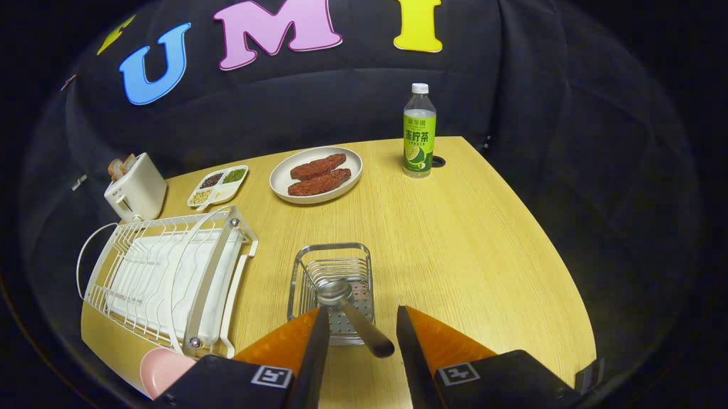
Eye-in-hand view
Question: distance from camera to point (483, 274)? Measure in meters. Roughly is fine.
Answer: around 0.27 m

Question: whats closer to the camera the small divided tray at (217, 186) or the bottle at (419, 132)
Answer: the bottle

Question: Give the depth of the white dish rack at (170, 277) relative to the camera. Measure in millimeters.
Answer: around 288 mm

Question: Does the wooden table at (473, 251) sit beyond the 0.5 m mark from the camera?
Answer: no

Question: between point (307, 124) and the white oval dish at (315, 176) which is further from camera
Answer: point (307, 124)

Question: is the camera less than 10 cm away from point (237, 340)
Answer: no

